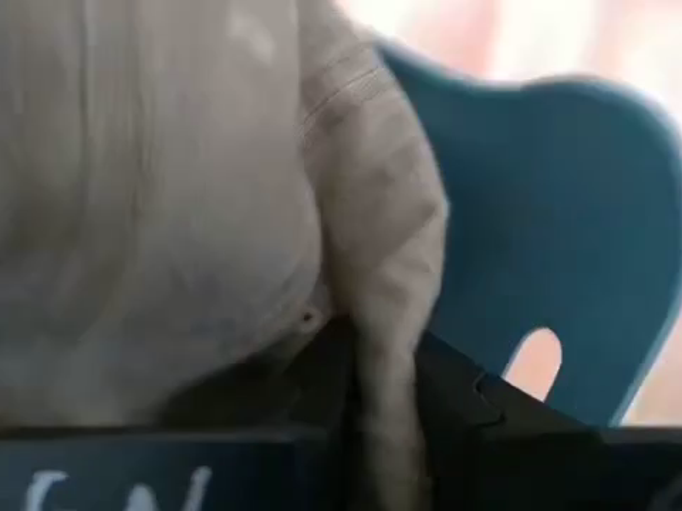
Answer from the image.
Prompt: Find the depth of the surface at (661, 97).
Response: ~22.9 centimetres

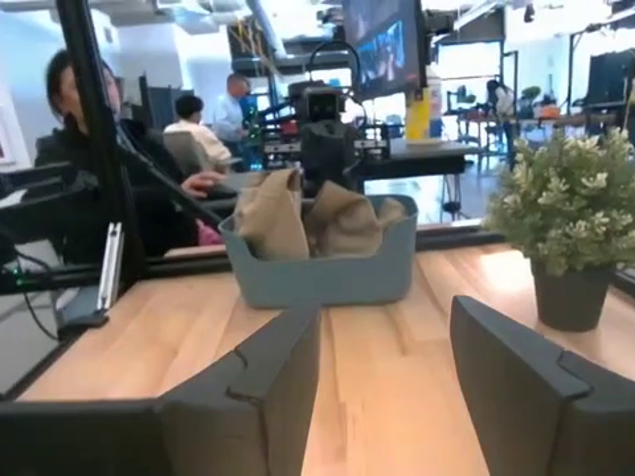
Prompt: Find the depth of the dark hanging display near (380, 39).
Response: ~116.0 centimetres

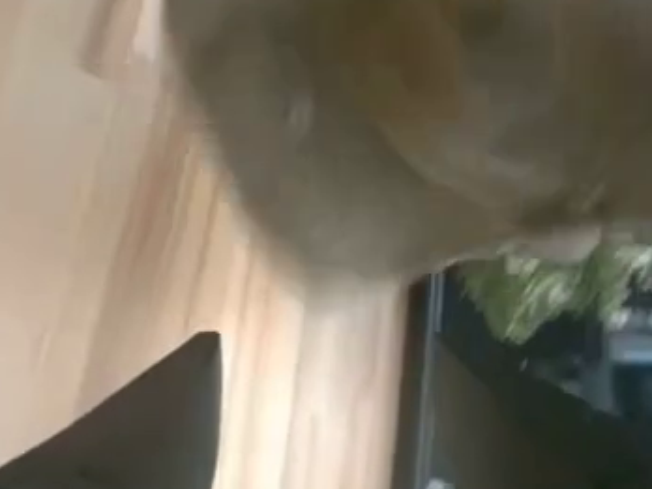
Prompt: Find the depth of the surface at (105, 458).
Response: ~6.0 centimetres

